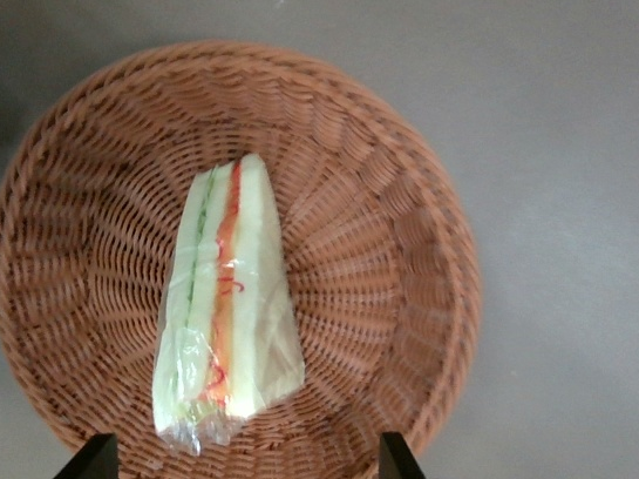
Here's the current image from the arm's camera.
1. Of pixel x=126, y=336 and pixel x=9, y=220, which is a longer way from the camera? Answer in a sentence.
Pixel x=126, y=336 is deeper.
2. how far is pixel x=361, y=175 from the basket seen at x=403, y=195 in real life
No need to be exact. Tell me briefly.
Just about 30 mm.
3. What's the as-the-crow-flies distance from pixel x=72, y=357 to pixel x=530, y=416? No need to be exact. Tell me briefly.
Looks like 310 mm.
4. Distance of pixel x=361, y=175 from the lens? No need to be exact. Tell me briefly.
Roughly 277 mm.
